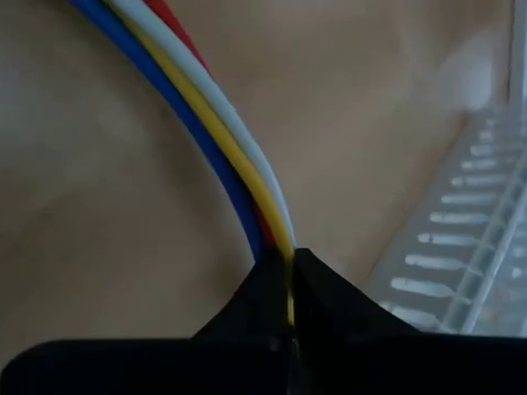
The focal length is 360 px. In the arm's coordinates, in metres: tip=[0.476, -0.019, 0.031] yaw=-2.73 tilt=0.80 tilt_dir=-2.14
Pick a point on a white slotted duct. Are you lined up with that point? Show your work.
White slotted duct: pixel (456, 278)
Going straight down, the gripper lands at: (233, 254)
Offset right in the image ≈ 0.085 m
Offset up in the image ≈ -0.012 m
Image right, in the arm's axes = (cos(yaw), sin(yaw)) = (cos(-2.73), sin(-2.73)) = (-0.916, -0.400)
Image up, in the arm's axes = (-sin(yaw), cos(yaw)) = (0.400, -0.916)
Move = offset right × image right + offset up × image up = 0.085 × (-0.916, -0.400) + (-0.012) × (0.400, -0.916) = (-0.083, -0.023) m
New position = tip + move = (0.476, -0.019) + (-0.083, -0.023) = (0.393, -0.042) m
Length of the move = √((-0.083)² + (-0.023)²) = 0.086 m
Lined up (within 0.02 m)? 0.086 ≥ 0.02, so no
